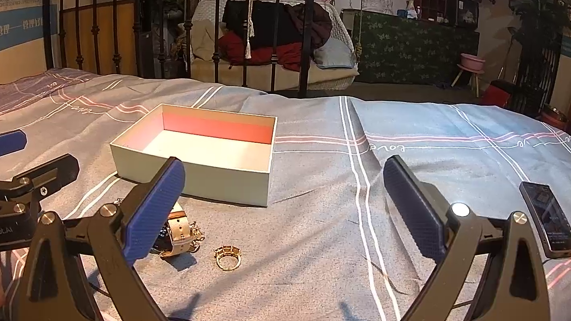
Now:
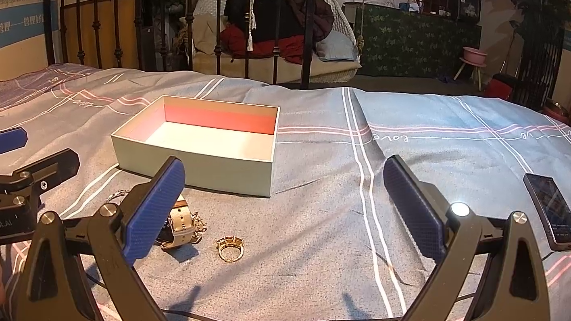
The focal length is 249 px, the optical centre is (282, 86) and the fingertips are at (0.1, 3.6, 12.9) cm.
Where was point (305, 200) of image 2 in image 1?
[301, 210]
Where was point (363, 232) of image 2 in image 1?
[359, 242]
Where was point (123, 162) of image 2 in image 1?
[121, 170]
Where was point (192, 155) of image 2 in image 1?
[190, 165]
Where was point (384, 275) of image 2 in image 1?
[379, 284]
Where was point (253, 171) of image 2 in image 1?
[250, 181]
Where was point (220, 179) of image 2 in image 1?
[218, 189]
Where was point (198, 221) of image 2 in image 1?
[196, 230]
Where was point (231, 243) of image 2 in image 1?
[229, 253]
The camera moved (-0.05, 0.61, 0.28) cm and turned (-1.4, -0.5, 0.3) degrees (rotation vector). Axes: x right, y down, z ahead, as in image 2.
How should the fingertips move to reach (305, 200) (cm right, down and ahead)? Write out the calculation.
Match in image 1: (301, 210)
Lens distortion: too large to triangulate
Depth ≈ 24.2 cm
Right of the camera ≈ 2.4 cm
Down from the camera ≈ 12.0 cm
From the fingertips = (right, down, depth) - fingertips = (2.4, 12.0, 24.2) - (0.1, 3.6, 12.9) = (2.3, 8.4, 11.3) cm
Between the fingers? no
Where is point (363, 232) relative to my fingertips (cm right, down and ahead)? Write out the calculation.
Match in image 1: (359, 242)
Lens distortion: too large to triangulate
Depth ≈ 20.0 cm
Right of the camera ≈ 7.8 cm
Down from the camera ≈ 14.1 cm
From the fingertips = (right, down, depth) - fingertips = (7.8, 14.1, 20.0) - (0.1, 3.6, 12.9) = (7.7, 10.5, 7.1) cm
Between the fingers? no
